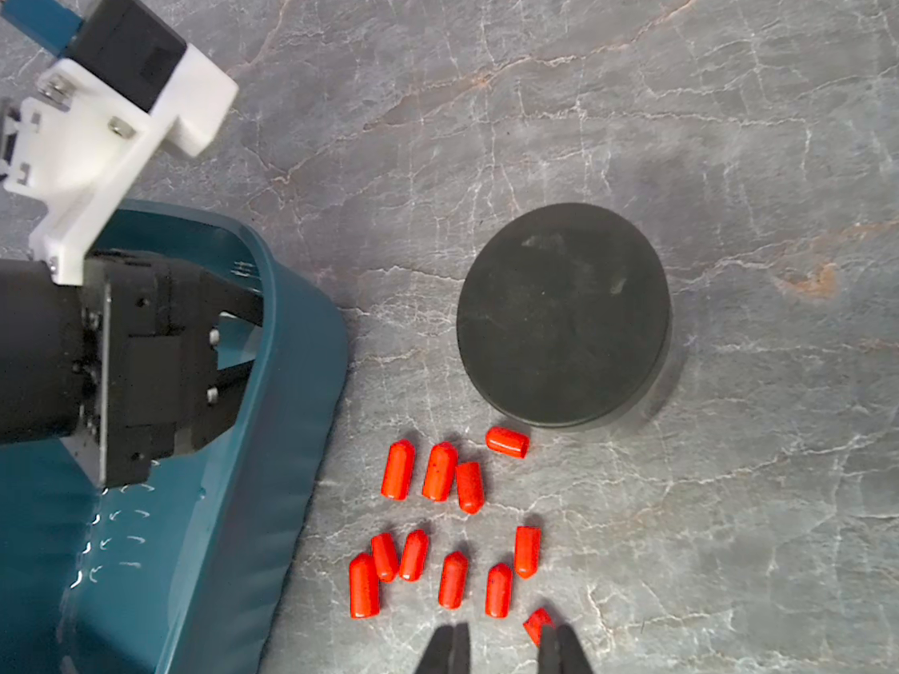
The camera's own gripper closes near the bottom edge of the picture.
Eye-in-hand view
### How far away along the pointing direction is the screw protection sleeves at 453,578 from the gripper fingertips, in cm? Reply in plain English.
Measured along the approach axis, the fingertips are short of the screw protection sleeves at 453,578 by 9.3cm.

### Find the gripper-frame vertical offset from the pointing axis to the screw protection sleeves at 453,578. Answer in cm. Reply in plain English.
The gripper's vertical error to the screw protection sleeves at 453,578, expressed in its own frame, is 8.4cm down.

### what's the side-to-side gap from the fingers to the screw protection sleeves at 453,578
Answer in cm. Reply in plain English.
Relative to the jaws, the side-to-side position of the screw protection sleeves at 453,578 is 1.9cm to the left.

